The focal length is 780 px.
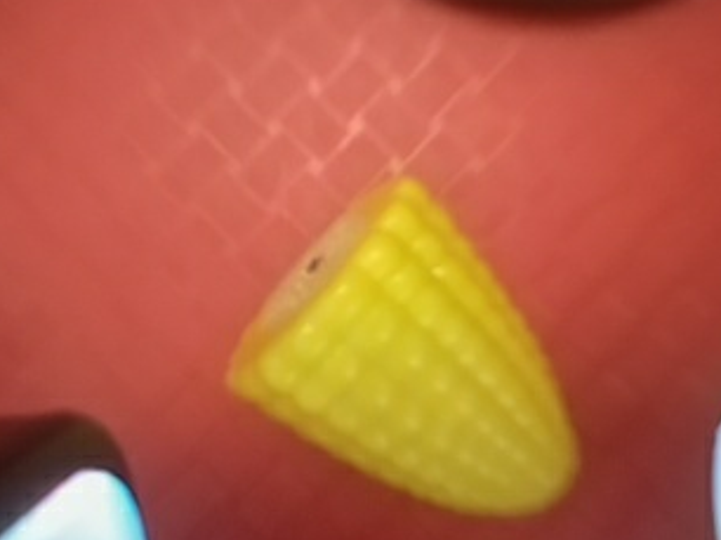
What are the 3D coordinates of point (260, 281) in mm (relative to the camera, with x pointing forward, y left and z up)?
(116, 15, -2)

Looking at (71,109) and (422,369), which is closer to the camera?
(422,369)

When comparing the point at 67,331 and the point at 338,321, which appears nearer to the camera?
the point at 338,321

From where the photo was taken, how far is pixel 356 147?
11.8cm

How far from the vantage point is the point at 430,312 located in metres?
0.09

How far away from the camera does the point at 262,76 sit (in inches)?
4.71

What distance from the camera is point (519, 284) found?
11.5 centimetres

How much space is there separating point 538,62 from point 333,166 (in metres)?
0.04

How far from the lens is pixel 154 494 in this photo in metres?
0.12

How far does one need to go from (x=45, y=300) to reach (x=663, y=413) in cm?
9.2

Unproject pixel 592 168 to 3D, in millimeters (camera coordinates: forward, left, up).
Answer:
(116, -35, 15)

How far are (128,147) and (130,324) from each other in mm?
26

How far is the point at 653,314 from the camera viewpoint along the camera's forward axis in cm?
11.4

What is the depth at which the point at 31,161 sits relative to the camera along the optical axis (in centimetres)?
11.9

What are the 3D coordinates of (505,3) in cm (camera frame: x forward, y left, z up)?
(11.7, -2.2, 4.1)

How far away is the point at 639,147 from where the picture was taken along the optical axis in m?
0.12

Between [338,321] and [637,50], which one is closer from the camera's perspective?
[338,321]

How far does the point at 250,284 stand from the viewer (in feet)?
0.38

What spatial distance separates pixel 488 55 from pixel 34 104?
70 millimetres

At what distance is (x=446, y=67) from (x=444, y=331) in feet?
0.16
